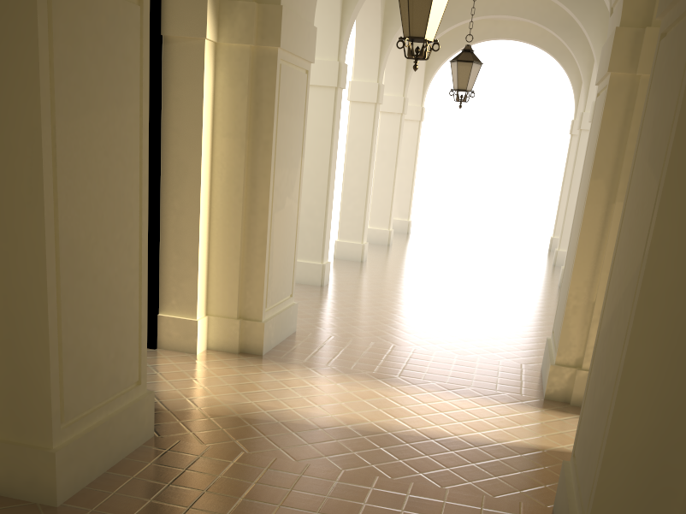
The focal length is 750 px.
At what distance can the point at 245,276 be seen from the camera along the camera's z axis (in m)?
9.41

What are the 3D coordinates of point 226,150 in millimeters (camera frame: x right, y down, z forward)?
(-1368, -1222, 9177)

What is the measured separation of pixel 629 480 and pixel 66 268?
12.6 feet

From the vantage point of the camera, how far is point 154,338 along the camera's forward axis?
9.23 meters

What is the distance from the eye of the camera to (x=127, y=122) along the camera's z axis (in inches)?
228

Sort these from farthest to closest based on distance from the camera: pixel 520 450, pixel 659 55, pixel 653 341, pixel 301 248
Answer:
pixel 301 248 → pixel 520 450 → pixel 659 55 → pixel 653 341

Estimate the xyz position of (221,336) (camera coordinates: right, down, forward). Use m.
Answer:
(-1.53, 0.99, 9.43)

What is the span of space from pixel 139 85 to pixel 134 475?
298 cm

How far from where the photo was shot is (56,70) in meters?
4.91

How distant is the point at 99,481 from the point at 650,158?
4422 mm

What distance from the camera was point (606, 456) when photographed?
167 inches

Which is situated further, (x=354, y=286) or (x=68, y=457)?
(x=354, y=286)

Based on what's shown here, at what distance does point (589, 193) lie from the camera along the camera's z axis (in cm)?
840

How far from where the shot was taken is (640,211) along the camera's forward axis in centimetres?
461

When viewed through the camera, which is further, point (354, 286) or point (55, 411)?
point (354, 286)

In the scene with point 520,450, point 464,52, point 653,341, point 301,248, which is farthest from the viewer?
point 301,248

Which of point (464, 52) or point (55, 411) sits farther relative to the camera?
point (464, 52)

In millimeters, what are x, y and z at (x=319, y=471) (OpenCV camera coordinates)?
(-198, 1780, 6082)

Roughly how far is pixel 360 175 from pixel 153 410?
40.2ft

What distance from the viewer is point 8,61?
4.78 meters

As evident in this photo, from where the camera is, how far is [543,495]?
6006 mm

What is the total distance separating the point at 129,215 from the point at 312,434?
2580 millimetres

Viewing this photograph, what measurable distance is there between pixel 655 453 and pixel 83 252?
395 centimetres
